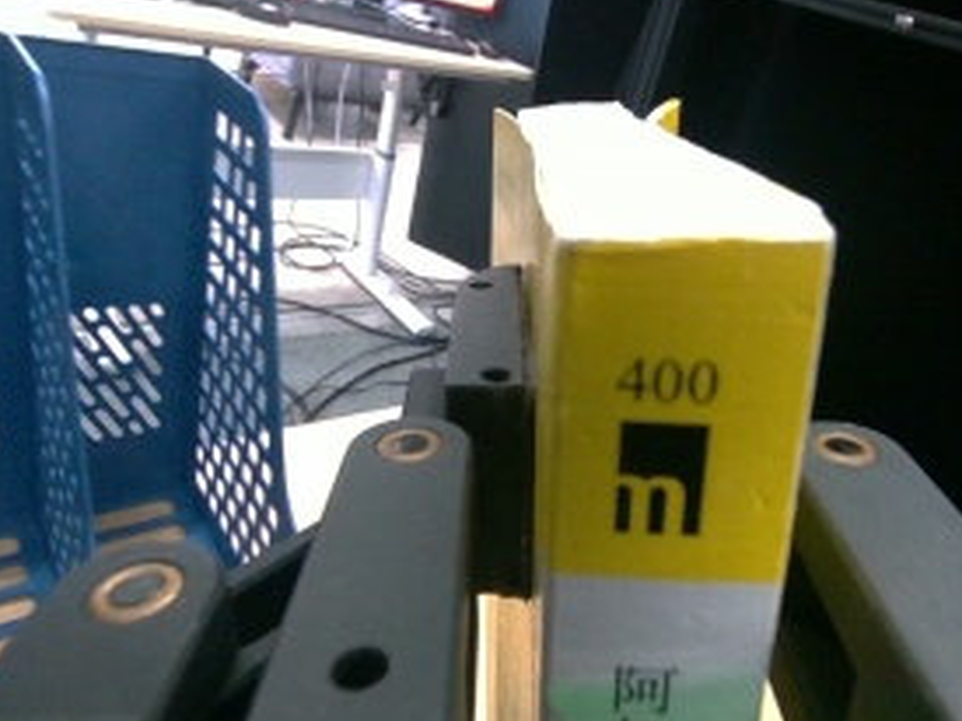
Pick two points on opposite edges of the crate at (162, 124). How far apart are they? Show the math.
Real span ≈ 27.5 cm
Edges: (142, 54), (215, 546)
Span in pixels = √((215 − 142)² + (546 − 54)²) = 497 px
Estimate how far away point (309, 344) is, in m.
1.880
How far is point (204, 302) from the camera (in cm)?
41.8
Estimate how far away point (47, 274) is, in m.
0.311
